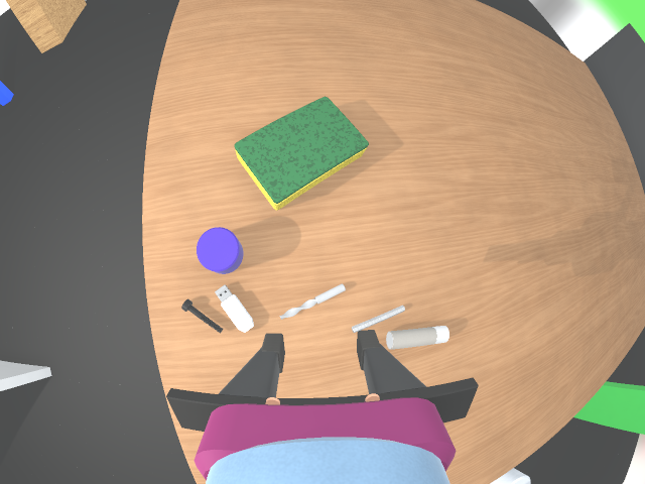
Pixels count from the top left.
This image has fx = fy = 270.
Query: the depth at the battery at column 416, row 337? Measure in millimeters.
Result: 244 millimeters.
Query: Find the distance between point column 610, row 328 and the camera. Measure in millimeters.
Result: 332 millimeters.
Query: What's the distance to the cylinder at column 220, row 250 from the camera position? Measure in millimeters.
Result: 218 millimeters.
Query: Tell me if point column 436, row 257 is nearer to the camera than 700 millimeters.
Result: Yes.
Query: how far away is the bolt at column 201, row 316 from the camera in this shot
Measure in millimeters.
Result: 225 millimeters.
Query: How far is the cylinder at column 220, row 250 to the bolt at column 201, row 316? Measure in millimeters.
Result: 65 millimeters.
